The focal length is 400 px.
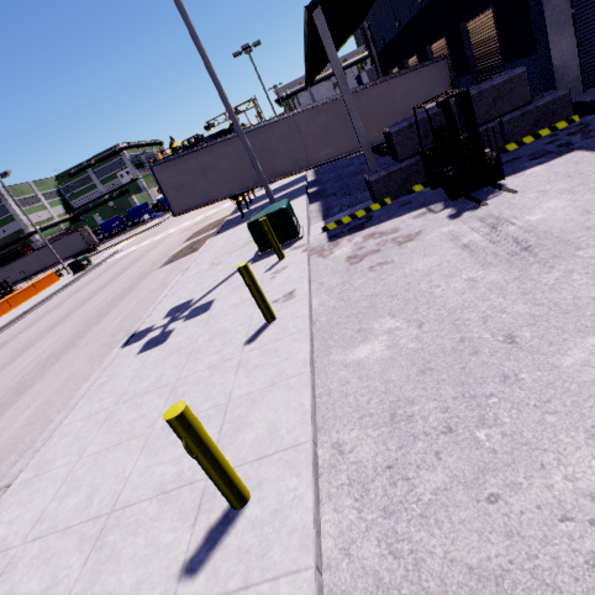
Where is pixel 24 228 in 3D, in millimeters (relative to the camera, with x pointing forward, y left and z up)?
(72564, 48047, 12031)

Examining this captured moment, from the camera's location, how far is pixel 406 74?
18552mm

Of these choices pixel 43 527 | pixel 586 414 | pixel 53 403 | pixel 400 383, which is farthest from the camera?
pixel 53 403

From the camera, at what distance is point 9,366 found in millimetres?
15396

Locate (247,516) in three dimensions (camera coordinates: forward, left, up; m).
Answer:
(3.61, 0.45, -2.01)

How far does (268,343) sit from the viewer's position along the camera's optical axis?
658 centimetres

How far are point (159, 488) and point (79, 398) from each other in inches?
181

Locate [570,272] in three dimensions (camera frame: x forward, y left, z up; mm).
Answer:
(4861, -3490, 321)

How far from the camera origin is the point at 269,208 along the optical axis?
12.4 metres

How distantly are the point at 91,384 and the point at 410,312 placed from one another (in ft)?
22.5

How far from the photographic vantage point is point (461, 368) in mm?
4243

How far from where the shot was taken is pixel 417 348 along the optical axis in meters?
4.90

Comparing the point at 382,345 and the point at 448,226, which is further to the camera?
the point at 448,226

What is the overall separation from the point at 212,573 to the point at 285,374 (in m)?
2.58

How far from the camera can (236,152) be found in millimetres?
20118

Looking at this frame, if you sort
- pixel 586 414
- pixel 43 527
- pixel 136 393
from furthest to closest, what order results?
pixel 136 393
pixel 43 527
pixel 586 414

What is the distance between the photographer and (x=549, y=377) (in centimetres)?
361

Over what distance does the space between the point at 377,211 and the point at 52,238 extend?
77143 millimetres

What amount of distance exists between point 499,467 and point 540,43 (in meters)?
13.2

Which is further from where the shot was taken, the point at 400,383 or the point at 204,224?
the point at 204,224

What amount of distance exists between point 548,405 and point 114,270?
29.1 m

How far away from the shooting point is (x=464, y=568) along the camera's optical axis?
8.44 ft

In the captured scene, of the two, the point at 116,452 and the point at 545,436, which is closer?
the point at 545,436
